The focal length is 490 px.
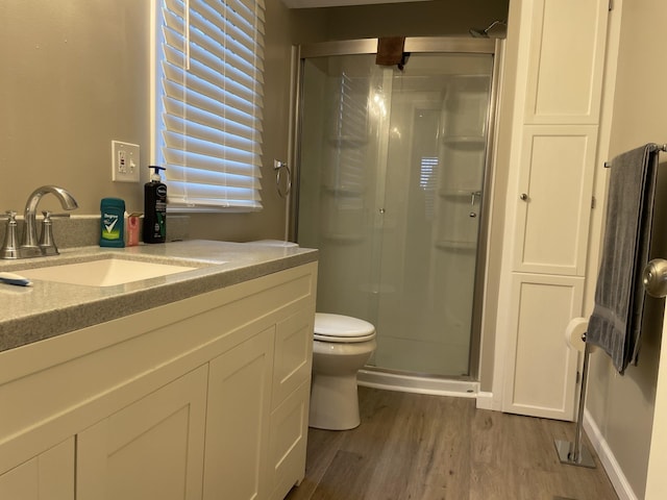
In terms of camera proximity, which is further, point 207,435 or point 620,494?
point 620,494

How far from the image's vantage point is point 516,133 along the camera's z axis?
2361mm

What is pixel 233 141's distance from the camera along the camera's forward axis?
6.95ft

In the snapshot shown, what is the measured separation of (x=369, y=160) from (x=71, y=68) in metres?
2.06

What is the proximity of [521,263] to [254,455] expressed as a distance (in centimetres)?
163

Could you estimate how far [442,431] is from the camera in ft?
7.27

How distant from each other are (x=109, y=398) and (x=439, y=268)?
8.41 feet

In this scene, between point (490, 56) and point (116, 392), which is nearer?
point (116, 392)

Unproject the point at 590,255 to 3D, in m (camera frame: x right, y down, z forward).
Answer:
(1.23, 0.03, 2.33)

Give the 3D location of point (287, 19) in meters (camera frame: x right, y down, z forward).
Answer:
(-0.26, -1.28, 2.68)

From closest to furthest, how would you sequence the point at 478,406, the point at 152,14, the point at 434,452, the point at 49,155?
the point at 49,155, the point at 152,14, the point at 434,452, the point at 478,406

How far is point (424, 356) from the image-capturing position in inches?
121

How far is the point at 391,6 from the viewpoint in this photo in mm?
3334

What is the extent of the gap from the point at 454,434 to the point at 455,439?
0.04m

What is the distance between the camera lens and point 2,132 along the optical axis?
3.73 feet

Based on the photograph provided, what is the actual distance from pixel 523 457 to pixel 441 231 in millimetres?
1473

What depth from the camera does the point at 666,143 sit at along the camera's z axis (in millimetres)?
1566

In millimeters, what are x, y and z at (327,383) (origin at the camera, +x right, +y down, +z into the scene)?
(-26, 606, 2197)

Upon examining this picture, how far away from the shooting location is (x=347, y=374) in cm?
219

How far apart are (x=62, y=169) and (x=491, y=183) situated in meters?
2.01

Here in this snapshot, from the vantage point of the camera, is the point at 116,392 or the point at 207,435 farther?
the point at 207,435

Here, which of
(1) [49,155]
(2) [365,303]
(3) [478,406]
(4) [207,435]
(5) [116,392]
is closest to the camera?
(5) [116,392]

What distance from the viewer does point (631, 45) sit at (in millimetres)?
2020
